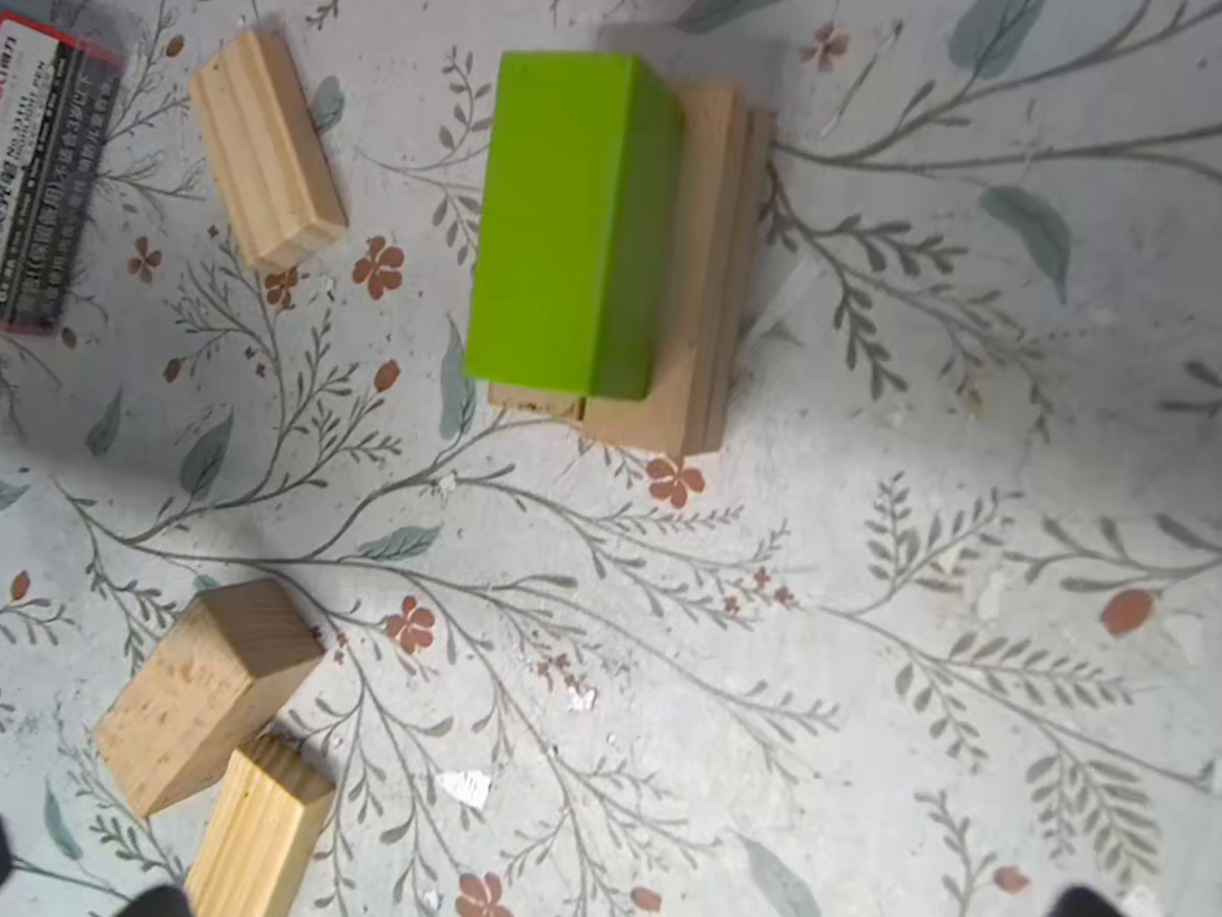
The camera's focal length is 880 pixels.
To move the view from the grooved pale wood block at [245, 89] over to the lime green block at [583, 165], should the frame pan right or left? Answer: Right.
If I'm facing the camera, should I look to my left or right of the lime green block at [583, 165] to find the grooved pale wood block at [245, 89]? Answer: Right.
Scanning this photo from bottom to top, which do you reach first, the lime green block at [583, 165] or the plain pale wood block at [237, 653]? Answer: The plain pale wood block.
Taking x to grow rightward, would the offset dx = x_object - x_centre for the plain pale wood block at [237, 653] be negative or positive? Answer: Negative.
Would it be accurate to say the lime green block at [583, 165] is farther from the camera than the grooved pale wood block at [245, 89]? Answer: No.
Is the plain pale wood block at [237, 653] closer to the image's right edge than to its left edge? Answer: No.
